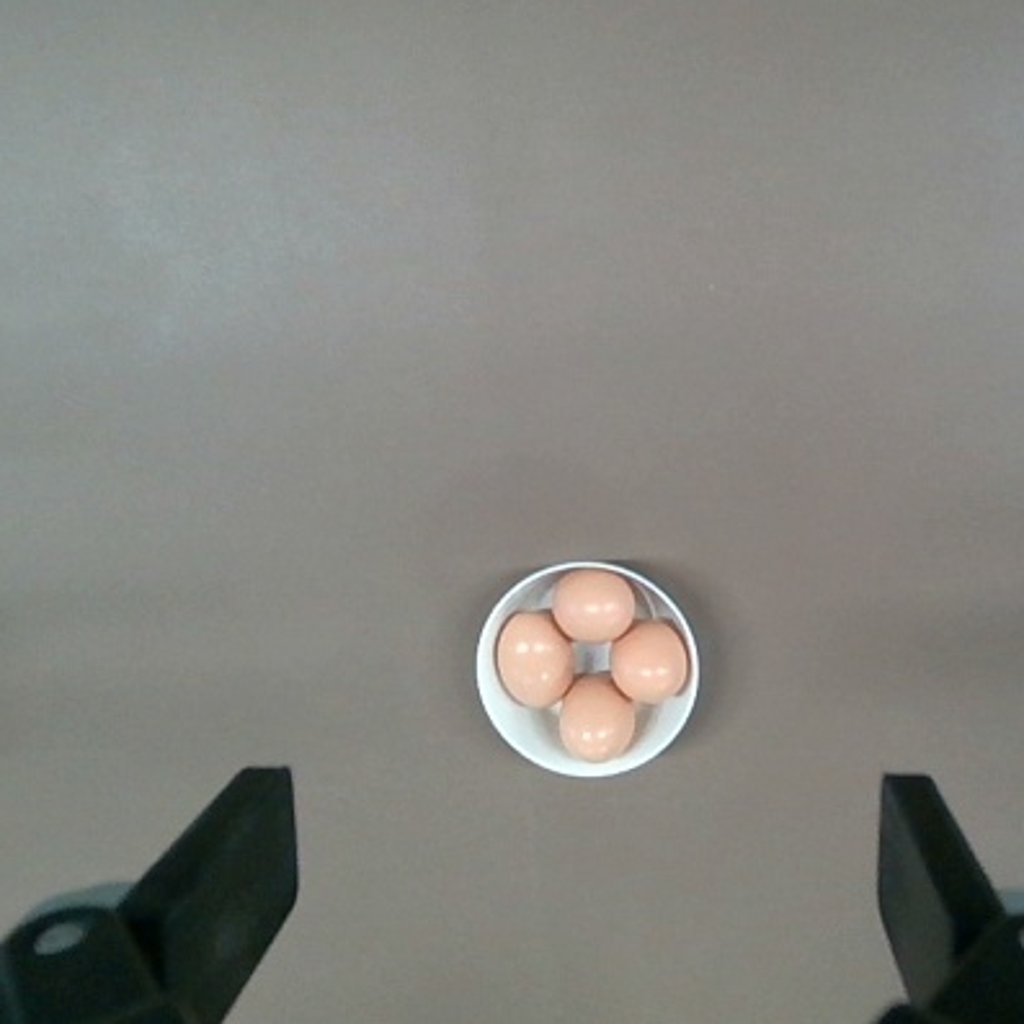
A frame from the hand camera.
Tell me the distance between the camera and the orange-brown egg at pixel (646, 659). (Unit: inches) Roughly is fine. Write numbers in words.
Twenty-one inches
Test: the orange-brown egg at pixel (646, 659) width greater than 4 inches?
No
